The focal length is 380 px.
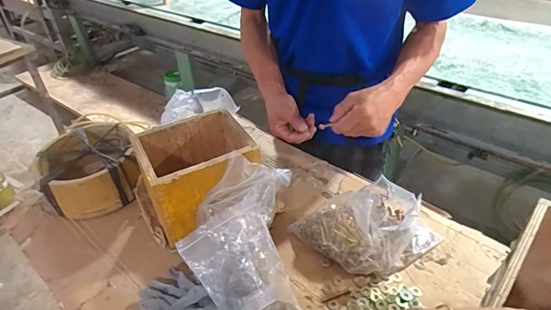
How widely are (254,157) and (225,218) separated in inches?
6.04

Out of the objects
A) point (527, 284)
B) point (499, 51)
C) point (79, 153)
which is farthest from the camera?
point (499, 51)

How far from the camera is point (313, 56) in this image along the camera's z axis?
0.882 m

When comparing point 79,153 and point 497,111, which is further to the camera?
point 497,111

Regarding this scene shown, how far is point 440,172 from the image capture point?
6.948ft

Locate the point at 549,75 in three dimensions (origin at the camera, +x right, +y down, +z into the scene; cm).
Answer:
(112.4, -32.5, 157.2)

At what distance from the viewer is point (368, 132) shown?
2.344 feet

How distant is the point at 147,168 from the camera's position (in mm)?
699

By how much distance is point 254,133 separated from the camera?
3.518ft

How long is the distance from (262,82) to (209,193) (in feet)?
1.006

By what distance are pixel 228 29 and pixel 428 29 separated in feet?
5.490

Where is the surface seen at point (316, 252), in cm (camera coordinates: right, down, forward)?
(7.8, 18.8, 73.8)

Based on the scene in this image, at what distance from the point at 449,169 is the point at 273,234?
1.628 metres

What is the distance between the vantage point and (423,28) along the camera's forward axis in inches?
33.10

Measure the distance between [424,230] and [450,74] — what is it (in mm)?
1064

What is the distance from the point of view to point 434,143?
2.166m

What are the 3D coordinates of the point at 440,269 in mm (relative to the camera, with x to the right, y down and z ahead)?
(299, 208, 695)

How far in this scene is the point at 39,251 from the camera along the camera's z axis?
79.5 cm

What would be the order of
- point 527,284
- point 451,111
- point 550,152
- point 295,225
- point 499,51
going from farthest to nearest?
point 499,51, point 451,111, point 550,152, point 295,225, point 527,284

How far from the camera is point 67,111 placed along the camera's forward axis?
237.3 cm

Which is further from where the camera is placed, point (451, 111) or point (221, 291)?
point (451, 111)

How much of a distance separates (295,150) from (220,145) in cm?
21.3

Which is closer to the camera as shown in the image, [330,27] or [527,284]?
[527,284]
